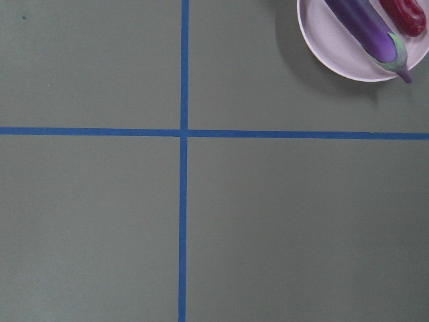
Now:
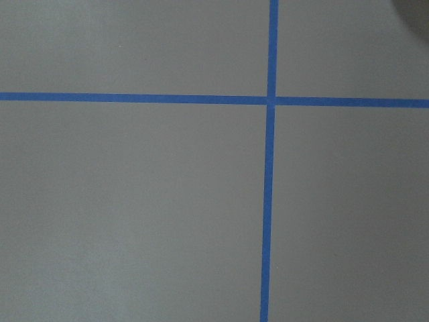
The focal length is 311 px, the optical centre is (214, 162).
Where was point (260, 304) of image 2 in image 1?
[180, 313]
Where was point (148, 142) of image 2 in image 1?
[75, 171]
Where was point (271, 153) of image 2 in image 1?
[186, 178]
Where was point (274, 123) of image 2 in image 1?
[187, 152]
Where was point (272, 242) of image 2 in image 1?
[189, 256]
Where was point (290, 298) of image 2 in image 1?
[206, 305]
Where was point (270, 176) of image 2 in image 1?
[185, 197]
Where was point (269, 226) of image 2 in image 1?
[185, 242]
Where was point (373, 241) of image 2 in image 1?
[274, 250]
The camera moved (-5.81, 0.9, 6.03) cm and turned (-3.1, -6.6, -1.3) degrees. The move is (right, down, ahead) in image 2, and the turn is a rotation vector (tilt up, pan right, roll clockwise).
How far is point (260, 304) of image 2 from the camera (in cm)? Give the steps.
Match in image 1: (180, 313)
Lens distortion: small
Corrected for the turn = (180, 313) rotated by (3.1, 6.6, 1.3) degrees = (213, 291)
Parallax in x = 213 - 260 = -47 px
Pixels from centre = 213 - 214 = -1 px
Depth = (focal length * move right - pixels from centre * move ahead) / parallax = (311 * (-5.81) - (-1) * 6.03) / (-47) = (-1806.91 - (-6.03)) / (-47) = -1800.88 / (-47) = 38.3 cm
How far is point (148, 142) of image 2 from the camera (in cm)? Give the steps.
Match in image 1: (75, 171)
Lens distortion: small
Corrected for the turn = (75, 171) rotated by (3.1, 6.6, 1.3) degrees = (116, 152)
Parallax in x = 116 - 148 = -32 px
Pixels from centre = 116 - 214 = -98 px
Depth = (focal length * move right - pixels from centre * move ahead) / parallax = (311 * (-5.81) - (-98) * 6.03) / (-32) = (-1806.91 - (-590.94)) / (-32) = -1215.97 / (-32) = 38.0 cm
